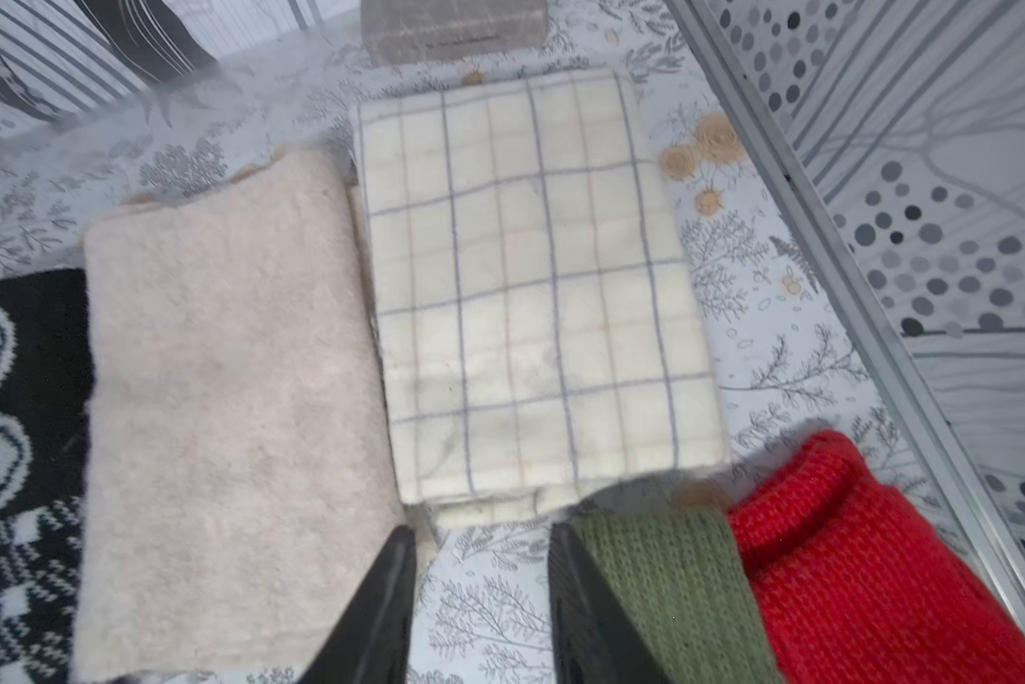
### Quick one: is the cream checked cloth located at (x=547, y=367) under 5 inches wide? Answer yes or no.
no

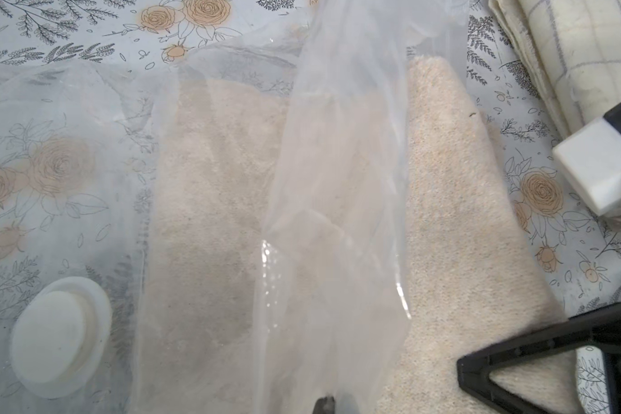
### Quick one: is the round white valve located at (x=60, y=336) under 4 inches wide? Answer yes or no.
yes

